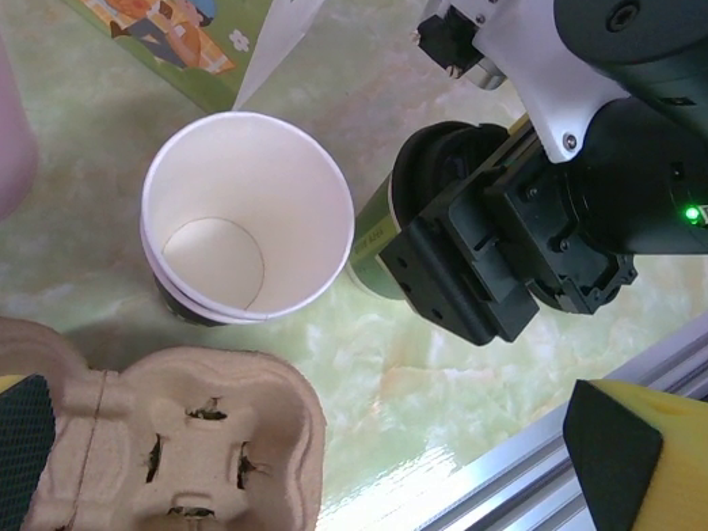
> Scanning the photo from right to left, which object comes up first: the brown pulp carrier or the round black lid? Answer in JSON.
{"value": "the round black lid"}
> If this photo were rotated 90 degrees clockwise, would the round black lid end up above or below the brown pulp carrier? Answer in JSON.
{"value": "below"}
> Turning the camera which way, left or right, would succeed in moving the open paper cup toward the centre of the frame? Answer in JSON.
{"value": "left"}
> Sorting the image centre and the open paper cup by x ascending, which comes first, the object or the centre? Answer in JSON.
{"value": "the object"}
